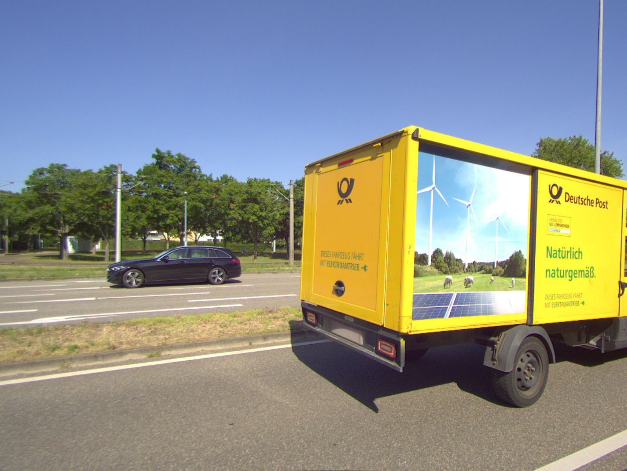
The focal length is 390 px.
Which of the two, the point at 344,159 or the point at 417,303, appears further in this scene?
the point at 417,303

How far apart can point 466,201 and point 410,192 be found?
0.57m

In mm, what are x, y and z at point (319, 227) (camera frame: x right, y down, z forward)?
(39, -47, 2511)

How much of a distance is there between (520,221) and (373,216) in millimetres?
1624

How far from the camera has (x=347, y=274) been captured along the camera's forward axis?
260 cm

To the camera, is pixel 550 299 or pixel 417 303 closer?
pixel 417 303

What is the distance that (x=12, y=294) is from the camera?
444 inches

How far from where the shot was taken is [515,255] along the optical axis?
3378mm

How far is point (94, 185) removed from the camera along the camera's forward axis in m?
37.7

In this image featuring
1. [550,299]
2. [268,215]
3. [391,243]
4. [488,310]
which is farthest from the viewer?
[550,299]

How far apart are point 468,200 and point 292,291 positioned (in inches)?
65.1

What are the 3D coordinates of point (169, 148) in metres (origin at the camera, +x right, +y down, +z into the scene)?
(-14.51, -8.46, 39.90)

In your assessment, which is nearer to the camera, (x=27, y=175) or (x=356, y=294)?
(x=356, y=294)

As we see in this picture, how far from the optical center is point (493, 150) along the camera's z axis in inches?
126

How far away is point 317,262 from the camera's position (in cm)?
248

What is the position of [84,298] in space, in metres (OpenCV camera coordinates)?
(-5.84, 1.55, 10.20)

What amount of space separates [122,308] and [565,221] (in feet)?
27.1

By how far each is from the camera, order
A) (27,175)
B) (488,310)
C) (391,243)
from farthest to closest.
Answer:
(27,175), (488,310), (391,243)

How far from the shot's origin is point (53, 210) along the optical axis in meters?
42.2

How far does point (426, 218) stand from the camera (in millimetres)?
2927

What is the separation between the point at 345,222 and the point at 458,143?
1.18 meters

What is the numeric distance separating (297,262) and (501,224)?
1.95 meters

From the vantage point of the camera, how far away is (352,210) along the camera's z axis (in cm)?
263
